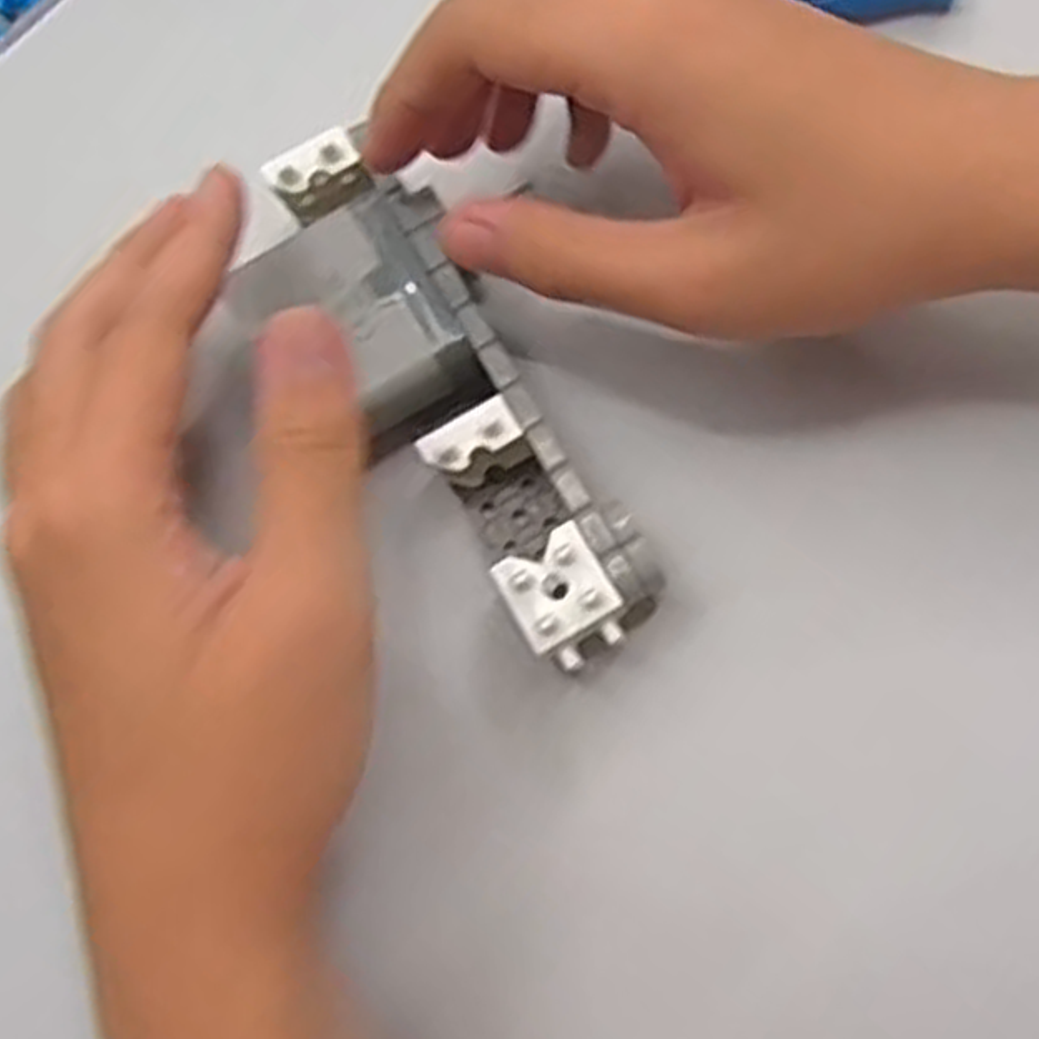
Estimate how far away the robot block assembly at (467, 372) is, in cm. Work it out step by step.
Edges: (261, 176), (663, 581)
True size ≈ 15.2 cm
Size in the image = sqrt((663 - 261)^2 + (581 - 176)^2) = 571 px
Focal length ≈ 1200 px
Distance = focal length * true size / size in the image = 1200 * 15.2 / 571 = 31.9 cm
